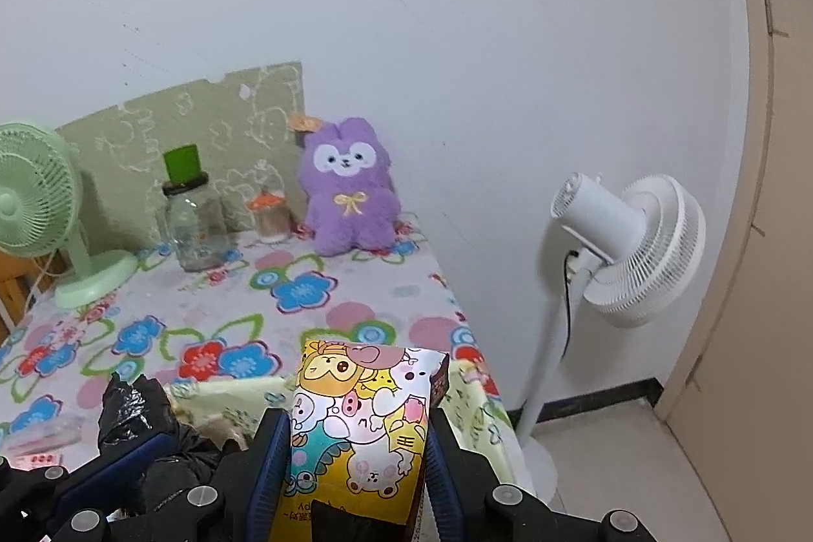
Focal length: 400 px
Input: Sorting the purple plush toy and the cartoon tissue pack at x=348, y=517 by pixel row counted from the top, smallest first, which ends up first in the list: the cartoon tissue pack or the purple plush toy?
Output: the purple plush toy
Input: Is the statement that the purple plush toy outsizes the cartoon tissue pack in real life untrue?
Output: no
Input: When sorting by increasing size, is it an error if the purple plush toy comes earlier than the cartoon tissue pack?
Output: yes
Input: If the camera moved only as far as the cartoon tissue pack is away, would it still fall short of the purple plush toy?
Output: yes
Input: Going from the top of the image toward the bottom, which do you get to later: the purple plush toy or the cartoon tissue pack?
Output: the cartoon tissue pack
